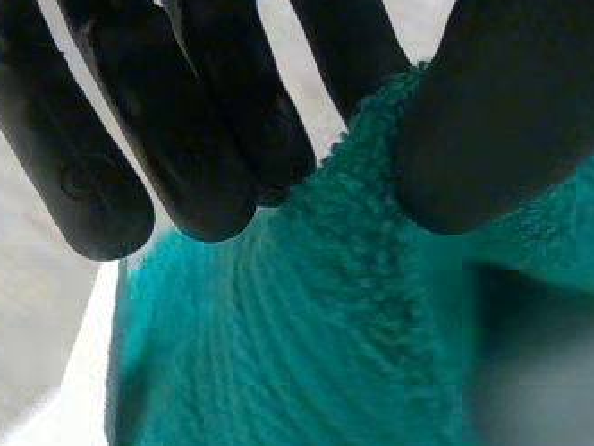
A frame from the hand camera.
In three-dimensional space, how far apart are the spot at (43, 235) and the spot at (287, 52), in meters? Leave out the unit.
0.321
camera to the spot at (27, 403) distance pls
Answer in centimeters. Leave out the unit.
67.1
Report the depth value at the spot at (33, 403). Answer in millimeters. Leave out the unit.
673
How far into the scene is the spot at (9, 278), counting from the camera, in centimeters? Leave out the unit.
66.1
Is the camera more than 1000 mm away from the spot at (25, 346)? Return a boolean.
False
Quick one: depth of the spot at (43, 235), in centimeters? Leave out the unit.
67.3
